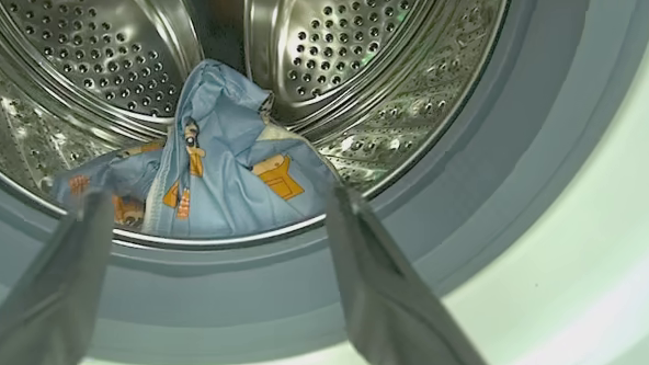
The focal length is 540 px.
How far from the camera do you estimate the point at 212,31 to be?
47.8cm

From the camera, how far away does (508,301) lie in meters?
0.263

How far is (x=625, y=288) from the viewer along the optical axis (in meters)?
0.259

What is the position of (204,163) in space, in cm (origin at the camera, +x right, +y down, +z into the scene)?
(-7.8, -1.1, 34.3)

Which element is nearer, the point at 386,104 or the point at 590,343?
the point at 590,343

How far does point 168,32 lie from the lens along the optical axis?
463 millimetres

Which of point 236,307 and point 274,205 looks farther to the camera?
point 274,205

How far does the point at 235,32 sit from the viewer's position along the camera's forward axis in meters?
0.487

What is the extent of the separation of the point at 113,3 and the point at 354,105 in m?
0.257

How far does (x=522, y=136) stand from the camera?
215 mm

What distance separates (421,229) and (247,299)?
0.087 metres

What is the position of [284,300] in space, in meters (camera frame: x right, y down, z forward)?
(-0.020, 0.054, 0.257)

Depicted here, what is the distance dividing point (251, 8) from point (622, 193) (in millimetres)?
346

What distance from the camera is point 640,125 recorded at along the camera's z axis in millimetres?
216

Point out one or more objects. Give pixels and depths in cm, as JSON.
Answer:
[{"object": "drum", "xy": [58, 4], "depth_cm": 41.8}, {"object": "clothes", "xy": [217, 169], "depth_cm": 34.5}]

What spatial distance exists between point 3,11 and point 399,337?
459 mm

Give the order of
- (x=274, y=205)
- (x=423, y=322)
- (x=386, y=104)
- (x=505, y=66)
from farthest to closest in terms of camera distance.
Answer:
(x=386, y=104) → (x=274, y=205) → (x=505, y=66) → (x=423, y=322)

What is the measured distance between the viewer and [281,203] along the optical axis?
13.87 inches
